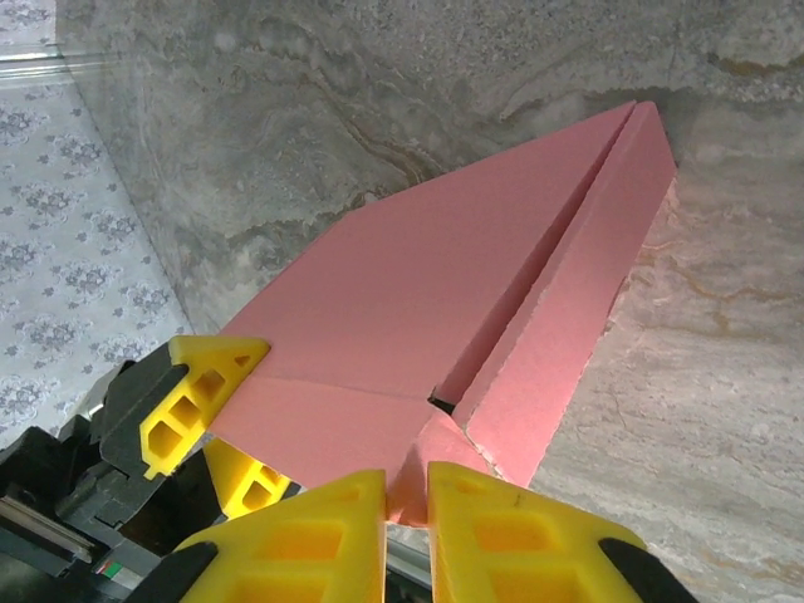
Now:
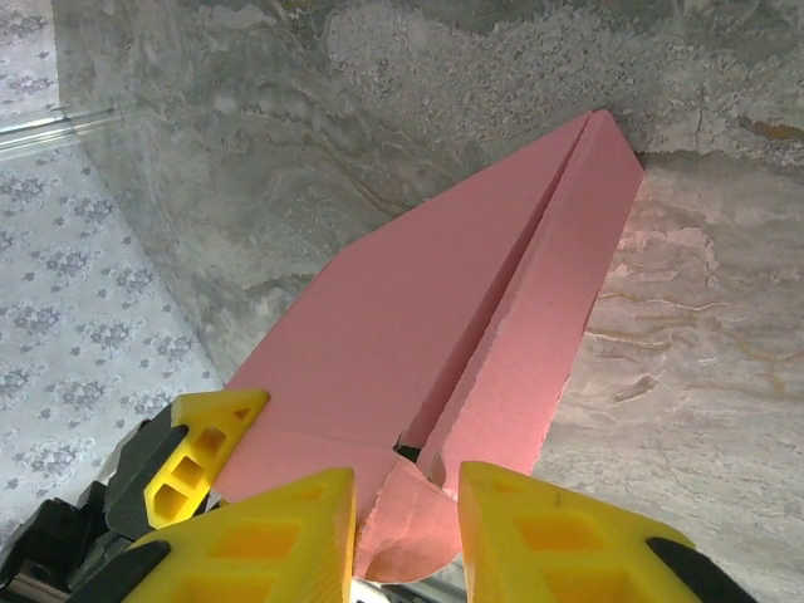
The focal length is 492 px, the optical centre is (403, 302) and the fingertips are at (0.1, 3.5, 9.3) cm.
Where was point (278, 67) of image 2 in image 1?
[281, 2]
